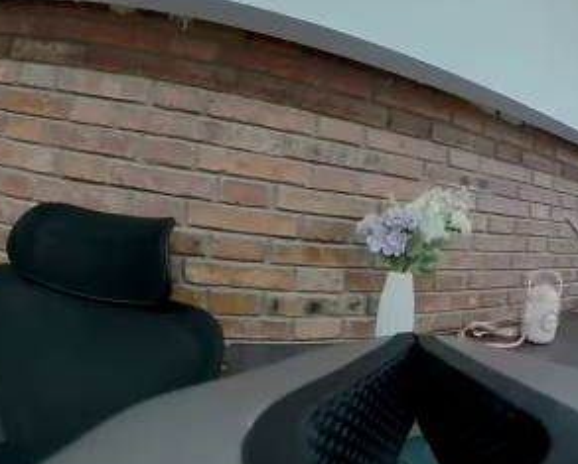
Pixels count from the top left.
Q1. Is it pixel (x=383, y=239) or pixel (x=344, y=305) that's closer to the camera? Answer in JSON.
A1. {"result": "pixel (x=383, y=239)"}

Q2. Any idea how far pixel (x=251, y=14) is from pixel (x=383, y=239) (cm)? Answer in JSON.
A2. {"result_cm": 50}

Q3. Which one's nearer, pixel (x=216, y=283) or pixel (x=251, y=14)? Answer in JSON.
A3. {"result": "pixel (x=251, y=14)"}

